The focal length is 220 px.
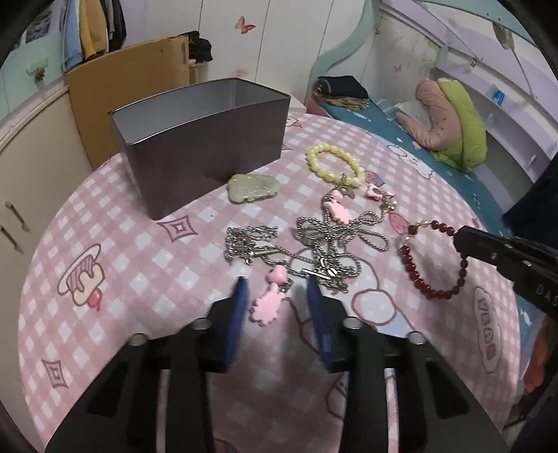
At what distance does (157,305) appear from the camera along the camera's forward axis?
0.367 ft

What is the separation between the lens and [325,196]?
0.607 feet

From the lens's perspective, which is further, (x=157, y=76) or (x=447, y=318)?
(x=157, y=76)

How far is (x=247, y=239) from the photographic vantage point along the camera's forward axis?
15.0cm

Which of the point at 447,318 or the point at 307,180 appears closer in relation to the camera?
the point at 447,318

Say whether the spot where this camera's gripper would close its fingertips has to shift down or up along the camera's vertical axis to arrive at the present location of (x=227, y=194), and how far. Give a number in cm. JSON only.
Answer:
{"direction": "up", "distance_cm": 6.6}

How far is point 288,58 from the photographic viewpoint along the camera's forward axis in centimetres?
107.4

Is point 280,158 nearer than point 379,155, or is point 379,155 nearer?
point 280,158

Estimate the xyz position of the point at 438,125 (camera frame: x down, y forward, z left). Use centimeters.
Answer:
(-66.4, 92.4, -101.5)

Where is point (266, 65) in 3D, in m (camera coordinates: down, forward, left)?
(-1.093, 1.097, 0.055)

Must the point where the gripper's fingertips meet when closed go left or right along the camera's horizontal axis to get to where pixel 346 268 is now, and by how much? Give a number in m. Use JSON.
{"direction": "right", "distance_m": 0.050}

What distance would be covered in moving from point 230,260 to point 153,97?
17.0 centimetres

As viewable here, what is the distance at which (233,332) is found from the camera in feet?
0.249

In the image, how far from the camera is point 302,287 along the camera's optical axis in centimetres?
13.4

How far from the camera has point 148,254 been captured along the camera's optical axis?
0.131 meters

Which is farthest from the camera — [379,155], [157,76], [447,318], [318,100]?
[318,100]

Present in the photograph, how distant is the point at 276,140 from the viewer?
19.2 cm

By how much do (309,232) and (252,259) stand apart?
0.048 m

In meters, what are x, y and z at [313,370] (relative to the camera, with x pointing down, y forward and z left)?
(0.078, 0.102, -0.021)

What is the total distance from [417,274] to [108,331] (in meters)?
0.229

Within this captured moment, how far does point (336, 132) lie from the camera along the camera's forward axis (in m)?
0.276

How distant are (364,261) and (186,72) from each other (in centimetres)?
96.1

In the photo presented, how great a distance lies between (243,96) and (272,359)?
245 millimetres

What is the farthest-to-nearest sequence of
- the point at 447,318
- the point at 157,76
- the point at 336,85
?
the point at 336,85 → the point at 157,76 → the point at 447,318

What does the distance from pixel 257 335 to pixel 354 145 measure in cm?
25.9

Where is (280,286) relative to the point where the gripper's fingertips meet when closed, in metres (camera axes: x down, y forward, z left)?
(-0.001, 0.002, -0.004)

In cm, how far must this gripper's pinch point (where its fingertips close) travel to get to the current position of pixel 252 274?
1.7
